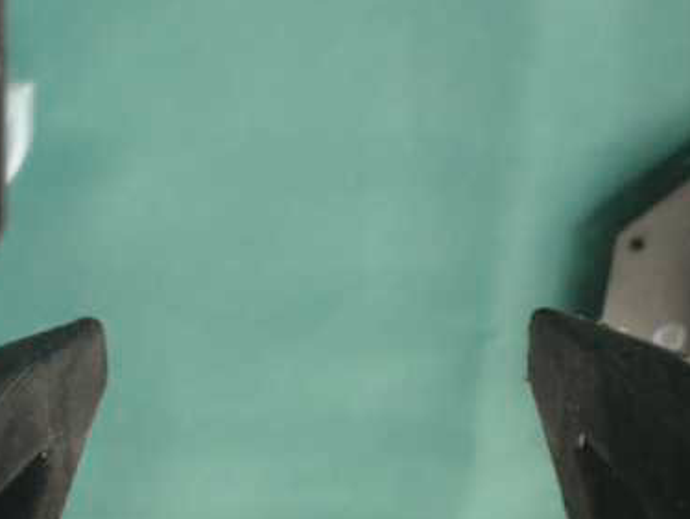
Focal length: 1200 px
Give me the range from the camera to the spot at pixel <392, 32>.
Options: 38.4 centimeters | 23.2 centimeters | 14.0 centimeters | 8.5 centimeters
38.4 centimeters
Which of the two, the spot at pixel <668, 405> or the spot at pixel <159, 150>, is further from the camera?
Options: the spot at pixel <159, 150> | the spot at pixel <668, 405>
the spot at pixel <159, 150>
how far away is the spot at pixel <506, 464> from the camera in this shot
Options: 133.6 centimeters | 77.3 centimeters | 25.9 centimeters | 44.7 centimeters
44.7 centimeters
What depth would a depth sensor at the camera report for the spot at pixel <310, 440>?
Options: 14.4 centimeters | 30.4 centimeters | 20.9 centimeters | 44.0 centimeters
44.0 centimeters
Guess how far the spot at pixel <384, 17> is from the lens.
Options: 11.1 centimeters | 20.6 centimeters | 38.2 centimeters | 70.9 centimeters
38.2 centimeters
